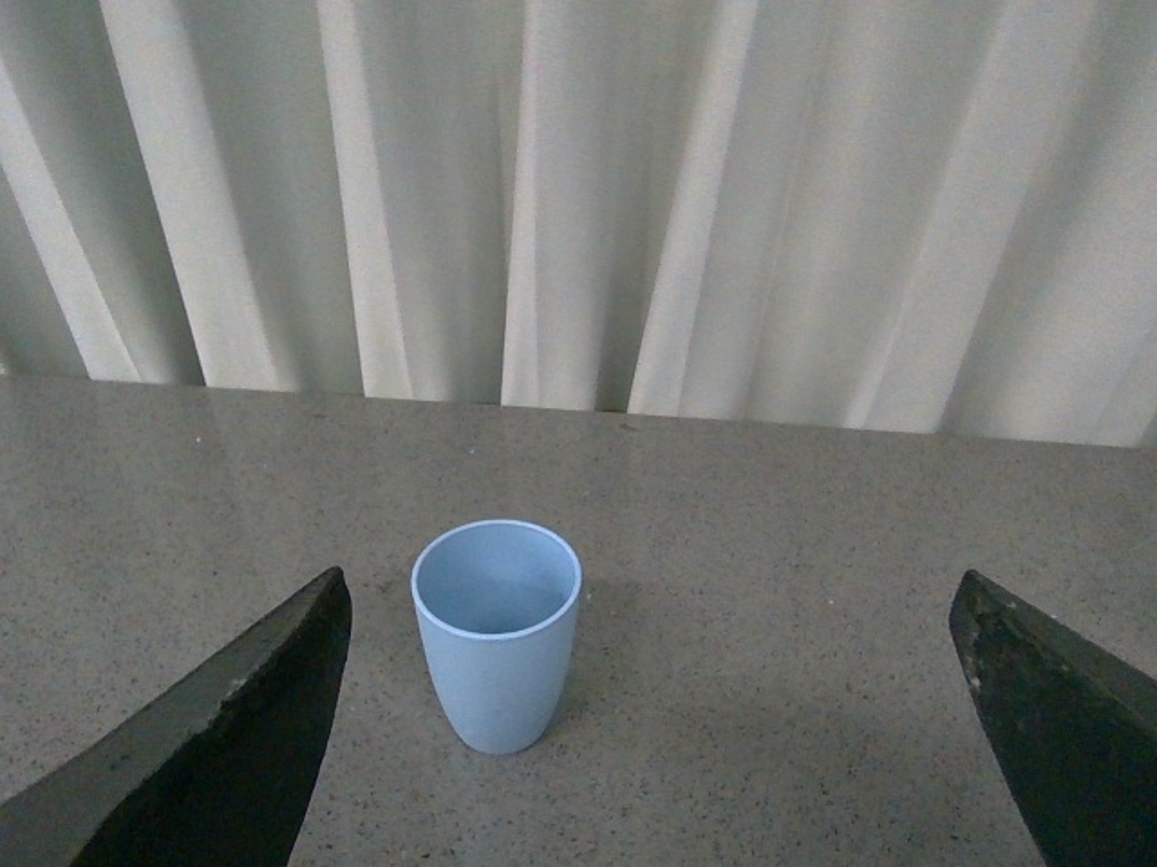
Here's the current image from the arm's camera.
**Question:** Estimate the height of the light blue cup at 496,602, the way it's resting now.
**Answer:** I'd say 10.6cm.

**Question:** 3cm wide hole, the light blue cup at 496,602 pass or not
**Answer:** No.

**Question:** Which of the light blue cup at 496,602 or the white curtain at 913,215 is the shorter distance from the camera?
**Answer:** The light blue cup is nearer.

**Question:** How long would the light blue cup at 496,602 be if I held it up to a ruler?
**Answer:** 11.7cm or so.

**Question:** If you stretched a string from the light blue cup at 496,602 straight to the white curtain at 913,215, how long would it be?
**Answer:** Best guess: 44.7cm.

